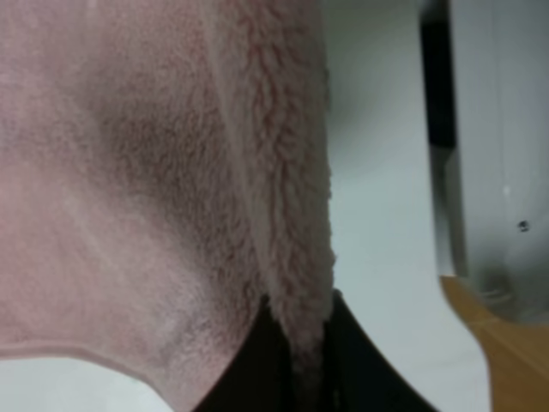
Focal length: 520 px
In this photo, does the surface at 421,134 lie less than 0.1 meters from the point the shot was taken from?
No.
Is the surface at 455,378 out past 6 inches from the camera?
Yes.
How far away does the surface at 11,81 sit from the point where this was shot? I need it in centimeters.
Approximately 21.4 centimeters.
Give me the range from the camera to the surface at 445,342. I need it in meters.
Approximately 0.282 meters.
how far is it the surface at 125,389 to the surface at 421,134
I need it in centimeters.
Approximately 19.3 centimeters.
